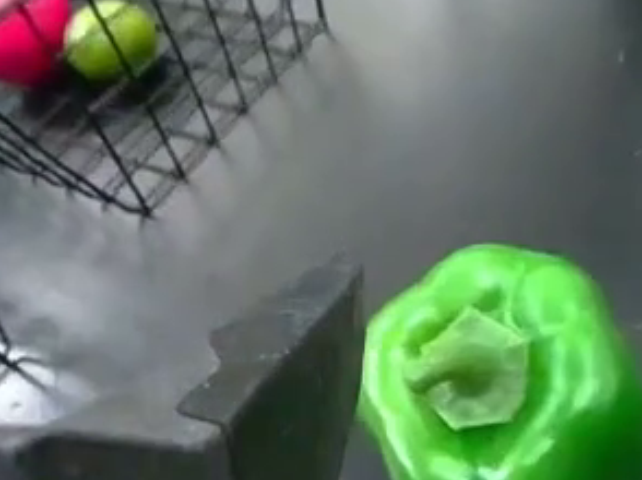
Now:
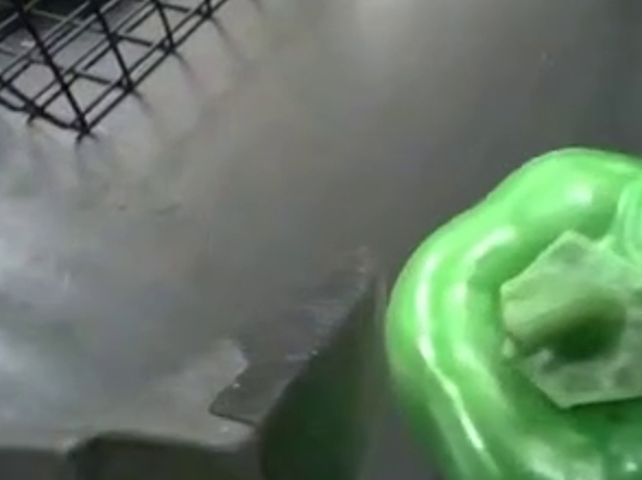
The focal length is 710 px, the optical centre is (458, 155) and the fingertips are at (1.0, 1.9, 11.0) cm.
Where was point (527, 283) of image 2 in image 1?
[440, 345]
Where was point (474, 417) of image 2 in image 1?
[403, 438]
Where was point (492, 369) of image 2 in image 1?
[414, 404]
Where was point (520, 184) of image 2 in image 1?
[444, 270]
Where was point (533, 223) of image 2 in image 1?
[448, 300]
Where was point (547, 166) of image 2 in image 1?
[462, 258]
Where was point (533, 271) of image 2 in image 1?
[445, 336]
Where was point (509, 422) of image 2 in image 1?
[424, 440]
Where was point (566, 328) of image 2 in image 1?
[461, 376]
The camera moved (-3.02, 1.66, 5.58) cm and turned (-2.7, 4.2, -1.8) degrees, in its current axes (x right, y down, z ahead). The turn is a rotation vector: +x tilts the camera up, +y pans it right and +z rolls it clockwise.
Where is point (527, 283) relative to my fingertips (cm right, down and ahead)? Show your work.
Same point in image 1: (440, 345)
Lens distortion: small
Corrected for the turn = (440, 345) rotated by (2.7, -4.2, 1.8) degrees = (383, 309)
Disparity in x = 383 - 527 = -144 px
Pixels from centre = 383 - 458 = -75 px
Depth = (focal length * move right - pixels from centre * move ahead) / disparity = (710 * (-3.02) - (-75) * 5.58) / (-144) = (-2144.2 - (-418.5)) / (-144) = -1725.7 / (-144) = 12.0 cm
Right of the camera = (x - centre x) * depth / focal length = (527 - 458) * 12.0 / 710 = 1.2 cm
Down from the camera = (y - centre y) * depth / focal length = (283 - 155) * 12.0 / 710 = 2.2 cm
From the fingertips = (right, down, depth) - fingertips = (1.2, 2.2, 12.0) - (1.0, 1.9, 11.0) = (0.2, 0.3, 1.0) cm
Between the fingers? maybe
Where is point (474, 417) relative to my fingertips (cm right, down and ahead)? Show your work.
Same point in image 1: (403, 438)
Lens distortion: small
Corrected for the turn = (403, 438) rotated by (2.7, -4.2, 1.8) degrees = (343, 400)
Disparity in x = 343 - 474 = -131 px
Pixels from centre = 343 - 458 = -115 px
Depth = (focal length * move right - pixels from centre * move ahead) / disparity = (710 * (-3.02) - (-115) * 5.58) / (-131) = (-2144.2 - (-641.7)) / (-131) = -1502.5 / (-131) = 11.5 cm
Right of the camera = (x - centre x) * depth / focal length = (474 - 458) * 11.5 / 710 = 0.3 cm
Down from the camera = (y - centre y) * depth / focal length = (417 - 155) * 11.5 / 710 = 4.2 cm
From the fingertips = (right, down, depth) - fingertips = (0.3, 4.2, 11.5) - (1.0, 1.9, 11.0) = (-0.7, 2.3, 0.5) cm
Between the fingers? no
